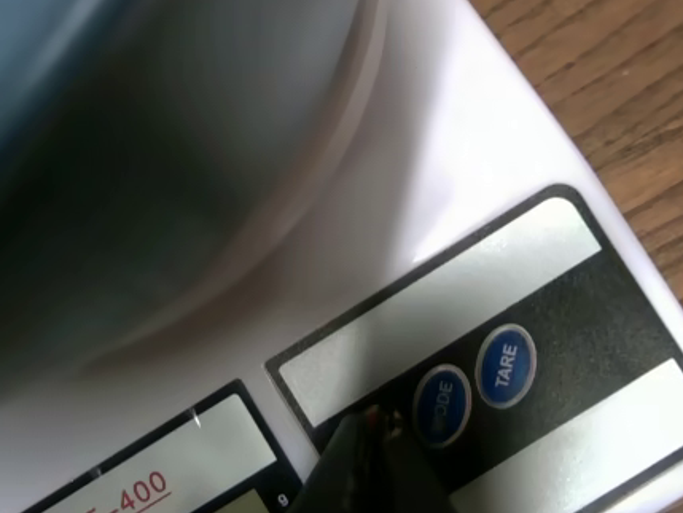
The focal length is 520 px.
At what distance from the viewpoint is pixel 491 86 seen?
0.100m

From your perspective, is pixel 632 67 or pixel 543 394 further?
pixel 632 67

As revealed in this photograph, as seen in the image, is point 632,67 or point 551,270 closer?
point 551,270

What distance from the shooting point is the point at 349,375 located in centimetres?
9.8

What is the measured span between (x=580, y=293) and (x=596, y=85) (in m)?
0.057

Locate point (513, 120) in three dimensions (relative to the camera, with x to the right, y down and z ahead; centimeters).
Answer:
(3.4, -2.7, 9.9)

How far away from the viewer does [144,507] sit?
0.102m

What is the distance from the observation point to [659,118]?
0.375 ft

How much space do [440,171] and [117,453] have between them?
84mm

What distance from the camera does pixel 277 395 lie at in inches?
3.94

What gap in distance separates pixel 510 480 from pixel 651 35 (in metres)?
0.106

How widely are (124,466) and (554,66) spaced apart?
0.129m

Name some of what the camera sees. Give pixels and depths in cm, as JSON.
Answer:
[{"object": "scale", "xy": [569, 179], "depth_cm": 9.5}]

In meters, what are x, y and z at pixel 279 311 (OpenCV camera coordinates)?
(-0.012, 0.011, 0.101)

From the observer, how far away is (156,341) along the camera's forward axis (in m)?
0.104

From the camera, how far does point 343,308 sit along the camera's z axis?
0.326 feet

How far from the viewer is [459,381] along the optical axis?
0.314ft
